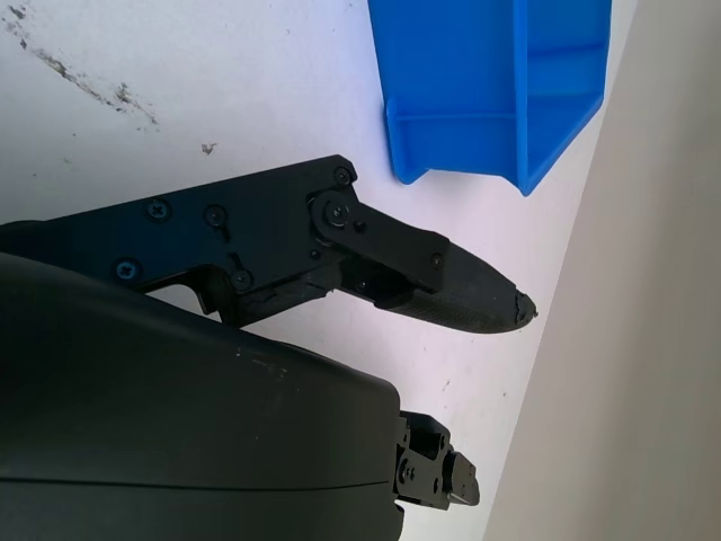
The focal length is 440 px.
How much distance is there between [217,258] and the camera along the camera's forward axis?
0.245 ft

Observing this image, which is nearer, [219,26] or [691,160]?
[219,26]

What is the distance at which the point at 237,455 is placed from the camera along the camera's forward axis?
6.2 cm

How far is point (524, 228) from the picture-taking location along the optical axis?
40.9cm

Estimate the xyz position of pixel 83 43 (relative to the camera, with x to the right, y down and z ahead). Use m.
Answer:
(-0.072, -0.058, 0.111)

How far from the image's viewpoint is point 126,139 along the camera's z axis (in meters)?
0.122

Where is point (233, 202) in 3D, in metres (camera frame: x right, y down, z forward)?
(-0.024, -0.012, 0.077)

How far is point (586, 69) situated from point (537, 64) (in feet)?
0.112

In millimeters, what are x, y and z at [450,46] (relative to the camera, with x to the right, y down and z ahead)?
(32, -91, 178)

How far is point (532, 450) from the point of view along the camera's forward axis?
1.692ft

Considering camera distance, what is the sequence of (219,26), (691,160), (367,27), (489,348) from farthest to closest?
(691,160)
(489,348)
(367,27)
(219,26)

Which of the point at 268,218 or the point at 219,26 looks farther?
the point at 219,26

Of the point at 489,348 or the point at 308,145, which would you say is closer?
the point at 308,145

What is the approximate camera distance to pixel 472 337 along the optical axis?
0.353 m

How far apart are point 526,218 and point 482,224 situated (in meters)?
0.099

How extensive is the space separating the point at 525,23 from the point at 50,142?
0.506 ft

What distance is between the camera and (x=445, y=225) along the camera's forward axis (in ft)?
0.926

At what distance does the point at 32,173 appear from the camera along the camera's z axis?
0.107 metres

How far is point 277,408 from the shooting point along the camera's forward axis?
0.067 m

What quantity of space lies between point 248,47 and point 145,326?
4.91 inches

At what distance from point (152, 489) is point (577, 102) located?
0.327m

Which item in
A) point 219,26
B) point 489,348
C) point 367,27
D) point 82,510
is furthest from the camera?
point 489,348

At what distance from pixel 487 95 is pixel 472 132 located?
0.019 metres
